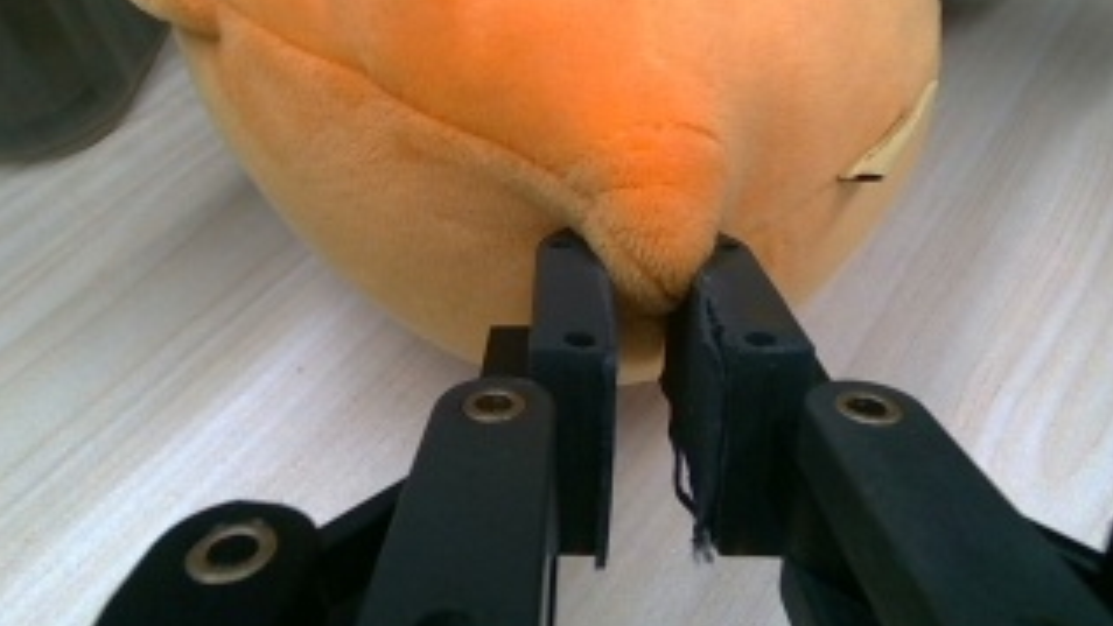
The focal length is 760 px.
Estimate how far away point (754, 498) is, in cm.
7.9
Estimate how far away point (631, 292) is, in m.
0.09
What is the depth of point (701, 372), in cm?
8.2
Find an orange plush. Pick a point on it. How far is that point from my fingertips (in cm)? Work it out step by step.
Where the fingertips would meet: pixel (635, 302), depth ≈ 11.4 cm
Orange plush: pixel (537, 33), depth ≈ 11.0 cm
Ahead = object depth - fingertip depth = 11.0 - 11.4 = -0.4 cm
Right of the fingertips ≈ -1.4 cm
Down from the fingertips ≈ -3.9 cm
Straight-line distance = √(ahead² + right² + down²) = √((-0.4)² + (-1.4)² + (-3.9)²) = 4.2 cm
